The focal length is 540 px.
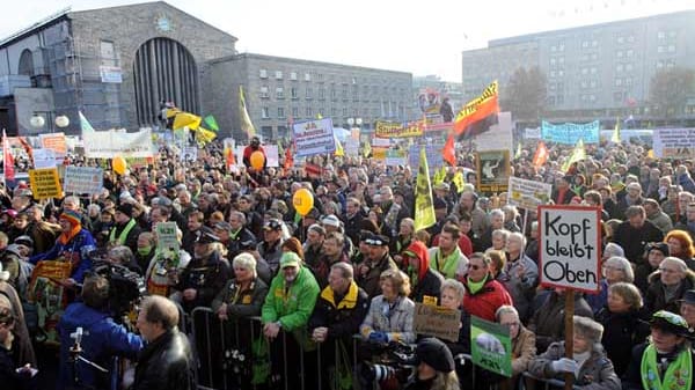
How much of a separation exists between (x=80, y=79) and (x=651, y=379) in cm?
5352

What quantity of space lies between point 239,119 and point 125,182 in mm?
47001

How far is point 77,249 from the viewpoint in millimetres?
7543

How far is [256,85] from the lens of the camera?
61.9 meters

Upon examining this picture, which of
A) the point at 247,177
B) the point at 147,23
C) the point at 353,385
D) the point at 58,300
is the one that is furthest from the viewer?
the point at 147,23

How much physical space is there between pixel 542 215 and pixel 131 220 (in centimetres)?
678

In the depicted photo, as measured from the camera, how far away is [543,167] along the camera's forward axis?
18953 mm

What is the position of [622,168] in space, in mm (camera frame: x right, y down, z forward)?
(7565, -733, 14820)

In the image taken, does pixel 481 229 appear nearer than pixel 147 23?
Yes

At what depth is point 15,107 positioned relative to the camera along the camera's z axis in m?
49.2

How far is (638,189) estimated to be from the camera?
10148 mm

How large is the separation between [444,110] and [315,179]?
11696 mm

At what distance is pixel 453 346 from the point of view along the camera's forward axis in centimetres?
464

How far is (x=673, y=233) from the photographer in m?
6.35

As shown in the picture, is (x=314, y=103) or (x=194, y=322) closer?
(x=194, y=322)

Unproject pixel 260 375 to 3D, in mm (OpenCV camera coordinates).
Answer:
(-924, 1909, 5695)

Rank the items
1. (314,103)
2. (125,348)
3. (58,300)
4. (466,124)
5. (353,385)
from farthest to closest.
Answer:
(314,103), (466,124), (58,300), (353,385), (125,348)

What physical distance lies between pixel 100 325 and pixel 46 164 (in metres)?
11.6

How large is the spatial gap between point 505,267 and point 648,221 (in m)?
3.25

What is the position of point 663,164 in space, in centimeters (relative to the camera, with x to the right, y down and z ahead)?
(881, -84, 1504)

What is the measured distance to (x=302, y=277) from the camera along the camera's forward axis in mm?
5512

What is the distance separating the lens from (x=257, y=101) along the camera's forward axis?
62.0 meters
